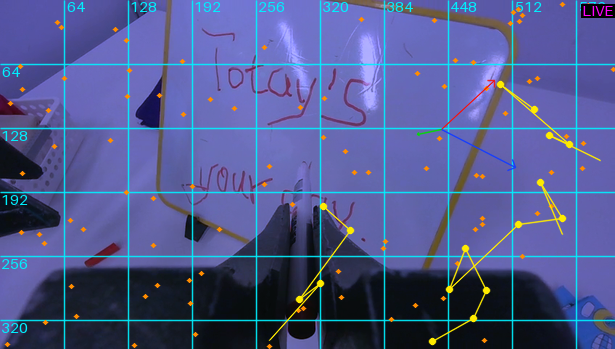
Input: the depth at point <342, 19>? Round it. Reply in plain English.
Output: Its depth is about 28 centimeters.
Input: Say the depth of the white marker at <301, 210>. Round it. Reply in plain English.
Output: Roughly 14 centimeters from the viewpoint.
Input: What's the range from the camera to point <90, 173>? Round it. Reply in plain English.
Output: 50 centimeters from the camera.
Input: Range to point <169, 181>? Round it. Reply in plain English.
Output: That's 41 centimeters.
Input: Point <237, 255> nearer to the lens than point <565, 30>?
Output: yes
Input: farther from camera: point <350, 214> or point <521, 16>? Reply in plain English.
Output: I think point <521, 16>.
